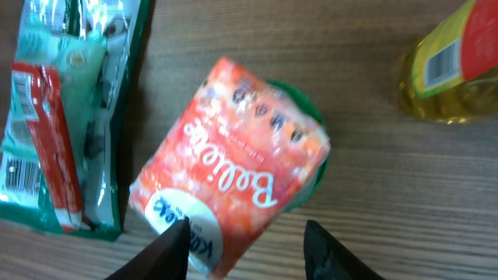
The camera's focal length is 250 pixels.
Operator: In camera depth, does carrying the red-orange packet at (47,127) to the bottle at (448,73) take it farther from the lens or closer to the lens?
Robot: Closer.
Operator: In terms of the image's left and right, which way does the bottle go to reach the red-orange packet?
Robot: Left.
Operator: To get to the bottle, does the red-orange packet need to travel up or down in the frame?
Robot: Up.
